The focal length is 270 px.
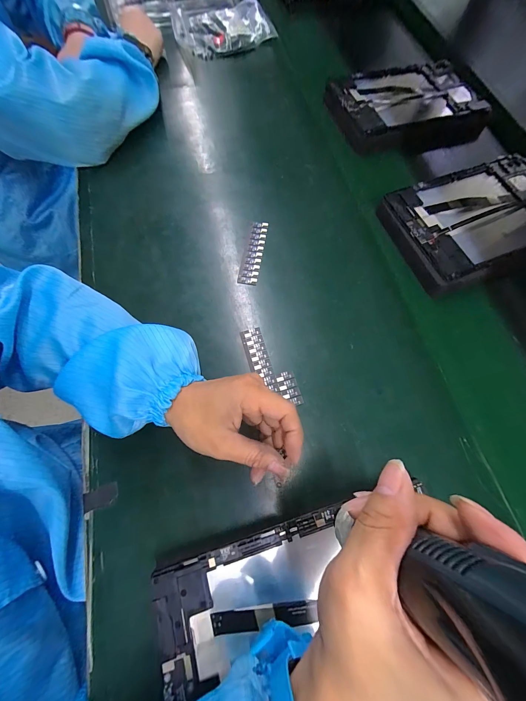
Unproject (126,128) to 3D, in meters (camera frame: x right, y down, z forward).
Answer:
(-0.194, -0.315, 0.380)

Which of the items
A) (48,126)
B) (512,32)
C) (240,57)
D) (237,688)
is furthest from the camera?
(512,32)

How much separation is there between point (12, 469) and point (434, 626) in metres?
0.285

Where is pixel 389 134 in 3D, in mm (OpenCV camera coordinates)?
(192, -328, 407)

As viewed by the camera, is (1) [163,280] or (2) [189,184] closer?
(1) [163,280]

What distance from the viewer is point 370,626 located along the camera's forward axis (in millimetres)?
107

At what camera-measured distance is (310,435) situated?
10.99 inches

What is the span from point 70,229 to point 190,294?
0.397 metres

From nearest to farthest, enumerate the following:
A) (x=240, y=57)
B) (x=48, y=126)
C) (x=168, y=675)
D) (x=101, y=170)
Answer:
(x=168, y=675) → (x=48, y=126) → (x=101, y=170) → (x=240, y=57)

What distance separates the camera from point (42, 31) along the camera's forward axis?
0.438 meters

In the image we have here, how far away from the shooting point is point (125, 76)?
0.367 metres

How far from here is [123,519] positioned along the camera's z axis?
25.3 centimetres

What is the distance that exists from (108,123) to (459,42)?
2.949 ft

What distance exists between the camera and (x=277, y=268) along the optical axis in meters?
0.345

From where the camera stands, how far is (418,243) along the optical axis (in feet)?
1.096

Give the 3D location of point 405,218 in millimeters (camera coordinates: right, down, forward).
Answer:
(184, -171, 346)

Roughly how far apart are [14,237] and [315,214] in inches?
23.01

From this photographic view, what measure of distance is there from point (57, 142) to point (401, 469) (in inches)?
19.71

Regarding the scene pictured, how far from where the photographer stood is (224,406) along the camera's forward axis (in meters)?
0.204

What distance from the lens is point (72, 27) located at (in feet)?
1.291

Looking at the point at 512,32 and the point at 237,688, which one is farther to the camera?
the point at 512,32

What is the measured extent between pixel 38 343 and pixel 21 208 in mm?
448

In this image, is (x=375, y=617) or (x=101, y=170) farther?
(x=101, y=170)
